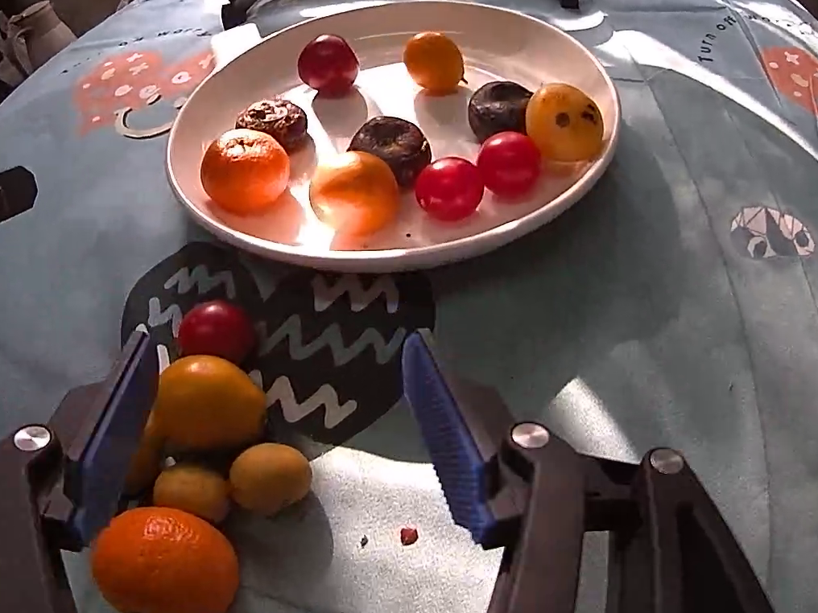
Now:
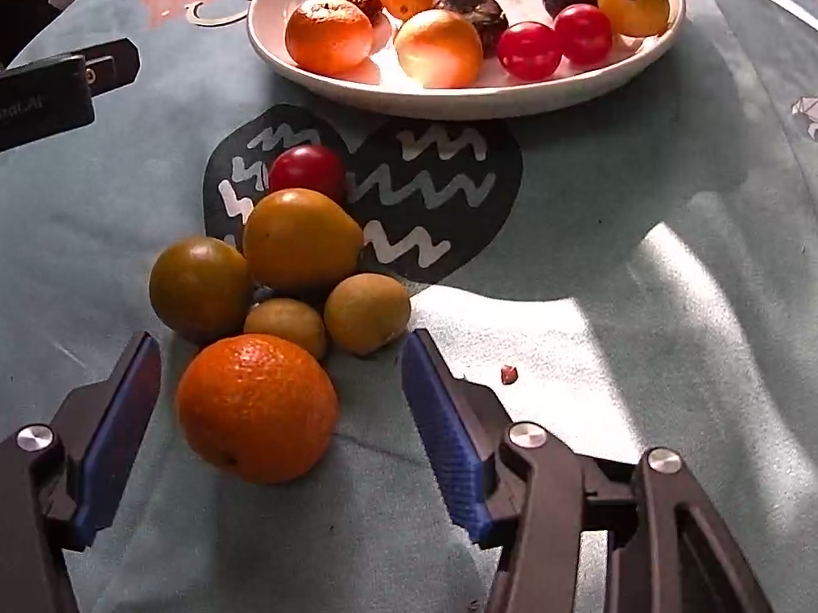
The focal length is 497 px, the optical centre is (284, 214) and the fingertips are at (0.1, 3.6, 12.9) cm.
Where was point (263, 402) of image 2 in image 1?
[170, 567]
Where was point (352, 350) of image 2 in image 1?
[255, 512]
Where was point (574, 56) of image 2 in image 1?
[497, 190]
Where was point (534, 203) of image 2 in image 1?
[444, 359]
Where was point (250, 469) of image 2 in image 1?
out of view
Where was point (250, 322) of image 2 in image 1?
[157, 490]
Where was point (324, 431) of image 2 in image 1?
[229, 589]
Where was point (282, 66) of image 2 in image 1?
[192, 210]
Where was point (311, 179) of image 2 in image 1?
[220, 339]
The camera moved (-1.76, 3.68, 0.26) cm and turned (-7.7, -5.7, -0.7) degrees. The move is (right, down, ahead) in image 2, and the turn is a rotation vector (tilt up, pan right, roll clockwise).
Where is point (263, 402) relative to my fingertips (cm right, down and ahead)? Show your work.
In image 1: (170, 567)
Lens distortion: too large to triangulate
Estimated depth: about 12.1 cm
Right of the camera: about -0.5 cm
Down from the camera: about 4.8 cm
Offset = (right, down, depth) - fingertips = (-0.5, 4.8, 12.1) - (0.1, 3.6, 12.9) = (-0.6, 1.2, -0.8) cm
Between the fingers? yes
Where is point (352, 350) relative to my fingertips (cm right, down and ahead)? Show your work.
In image 1: (255, 512)
Lens distortion: too large to triangulate
Estimated depth: about 15.5 cm
Right of the camera: about 2.2 cm
Down from the camera: about 4.4 cm
Offset = (right, down, depth) - fingertips = (2.2, 4.4, 15.5) - (0.1, 3.6, 12.9) = (2.1, 0.8, 2.6) cm
Between the fingers? no
